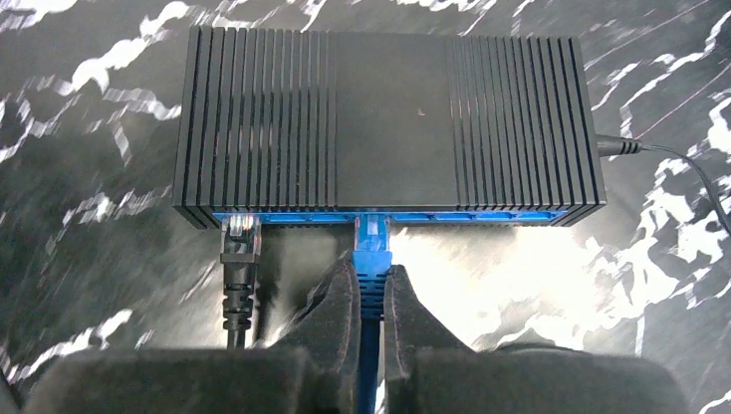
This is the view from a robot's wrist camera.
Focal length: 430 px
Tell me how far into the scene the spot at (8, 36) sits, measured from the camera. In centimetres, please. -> about 18 cm
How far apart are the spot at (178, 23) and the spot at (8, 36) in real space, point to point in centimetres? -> about 6 cm
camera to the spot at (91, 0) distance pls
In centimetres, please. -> about 18 cm
